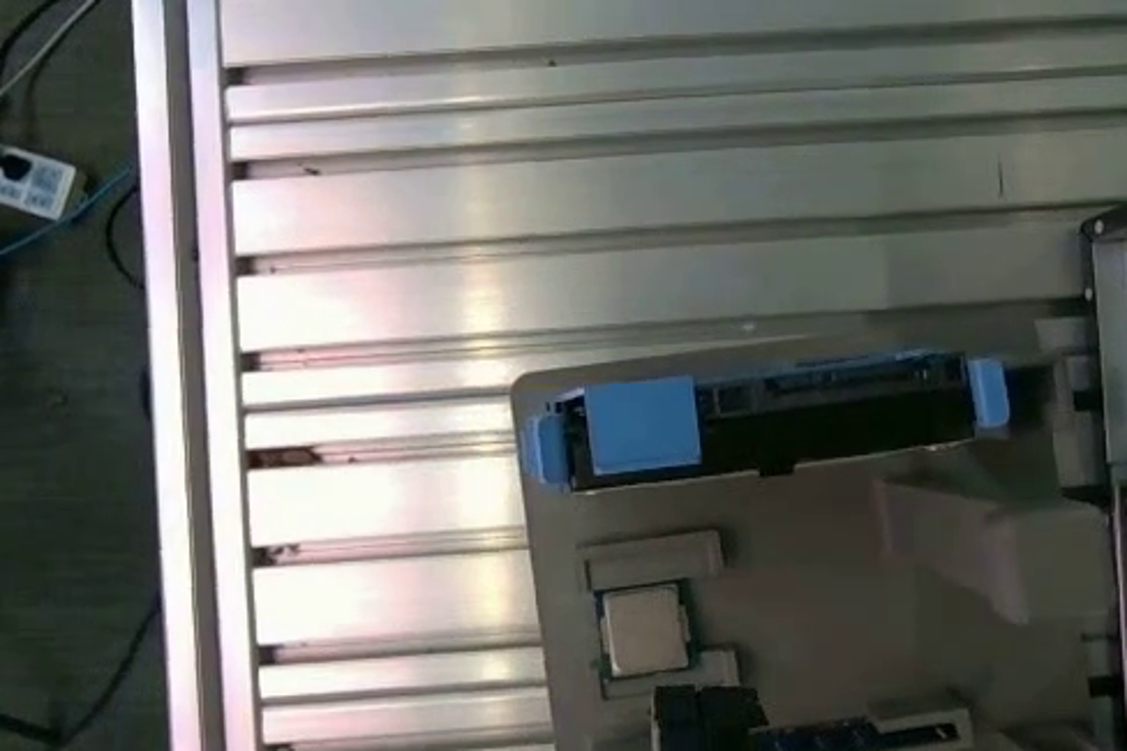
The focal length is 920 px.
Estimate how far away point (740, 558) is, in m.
0.37
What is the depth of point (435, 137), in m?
0.38
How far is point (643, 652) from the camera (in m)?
0.36
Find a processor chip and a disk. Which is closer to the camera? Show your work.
Processor chip: pixel (643, 625), depth ≈ 35.8 cm
Disk: pixel (763, 417), depth ≈ 22.4 cm
Depths: 22.4 < 35.8
Closer: disk
